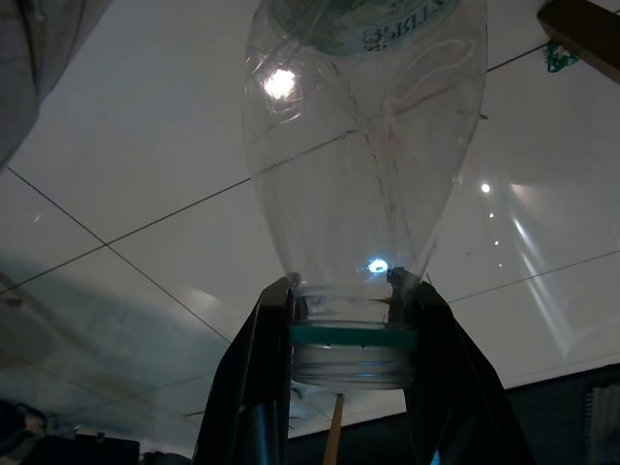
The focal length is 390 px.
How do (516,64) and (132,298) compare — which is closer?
(516,64)

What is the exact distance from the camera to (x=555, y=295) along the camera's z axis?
3.433 ft

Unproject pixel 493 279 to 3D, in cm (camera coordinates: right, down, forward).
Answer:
(45.8, 13.1, 98.9)

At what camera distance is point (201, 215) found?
2.705 feet

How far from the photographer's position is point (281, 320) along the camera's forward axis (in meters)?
0.086

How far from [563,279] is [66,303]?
4.244ft

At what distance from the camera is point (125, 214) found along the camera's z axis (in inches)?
32.54

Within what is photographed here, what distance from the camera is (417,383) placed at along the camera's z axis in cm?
8.5

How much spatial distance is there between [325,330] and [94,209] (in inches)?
34.34

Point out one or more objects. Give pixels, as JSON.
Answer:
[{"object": "clear plastic bottle", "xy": [362, 144]}]

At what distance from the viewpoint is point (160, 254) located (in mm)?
900

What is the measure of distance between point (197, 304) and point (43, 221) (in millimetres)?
394

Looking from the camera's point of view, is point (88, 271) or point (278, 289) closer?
point (278, 289)

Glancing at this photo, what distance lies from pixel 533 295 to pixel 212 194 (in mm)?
868

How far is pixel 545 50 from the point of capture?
60.0 centimetres

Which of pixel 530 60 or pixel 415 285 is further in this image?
pixel 530 60

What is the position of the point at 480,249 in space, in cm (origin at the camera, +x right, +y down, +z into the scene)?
(39.4, 5.1, 91.5)

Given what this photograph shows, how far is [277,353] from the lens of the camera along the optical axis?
0.077m
